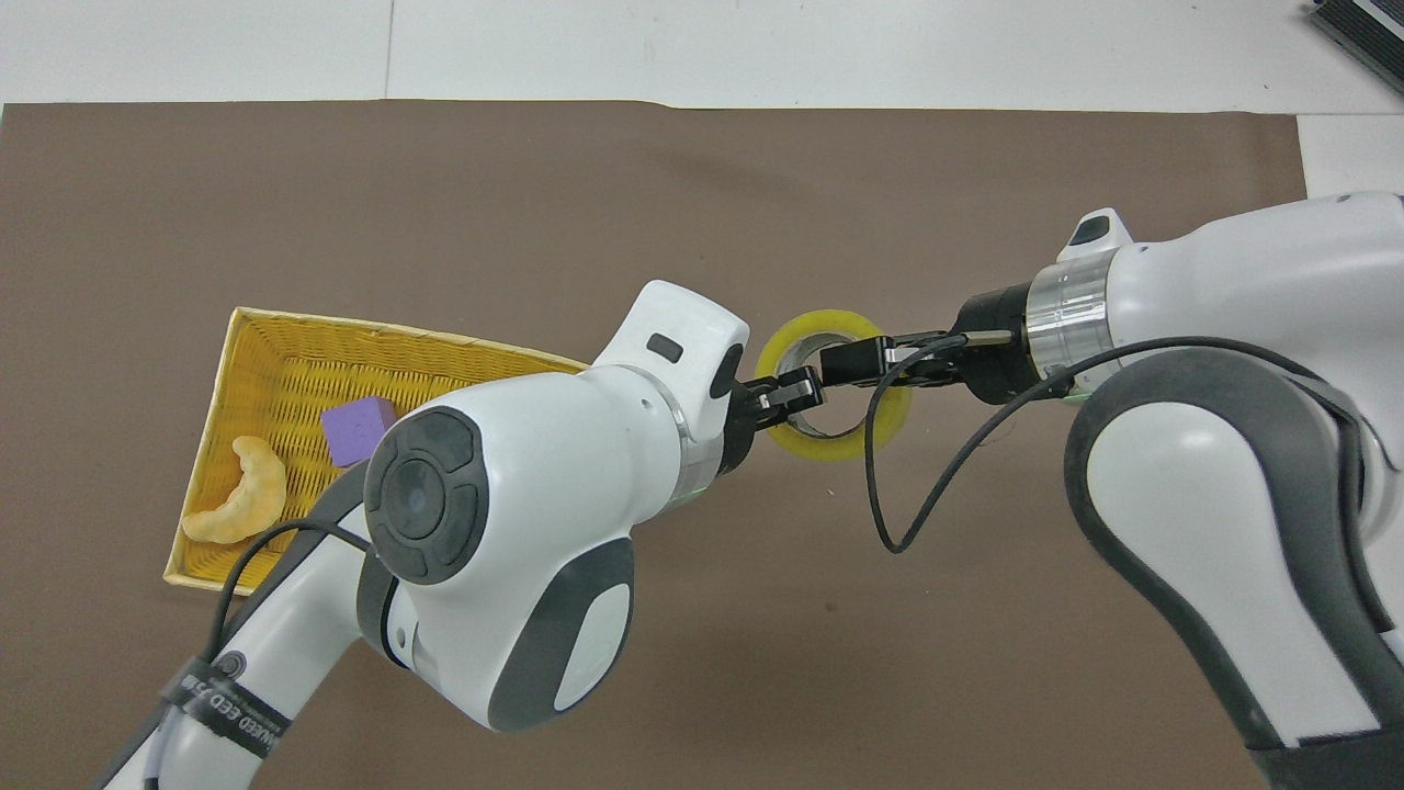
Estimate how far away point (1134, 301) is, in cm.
39.5
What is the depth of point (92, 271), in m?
0.893
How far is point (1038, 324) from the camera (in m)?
0.436
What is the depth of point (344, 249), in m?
0.895
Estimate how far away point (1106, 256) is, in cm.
42.3
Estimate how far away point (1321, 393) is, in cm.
32.5
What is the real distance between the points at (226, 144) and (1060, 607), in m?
1.136
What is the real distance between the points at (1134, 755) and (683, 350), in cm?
76.9
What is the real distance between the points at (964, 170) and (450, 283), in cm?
64.0
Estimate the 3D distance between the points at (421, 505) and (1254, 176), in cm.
105.0
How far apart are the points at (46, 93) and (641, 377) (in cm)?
101.6
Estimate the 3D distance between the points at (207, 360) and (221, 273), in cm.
10.6
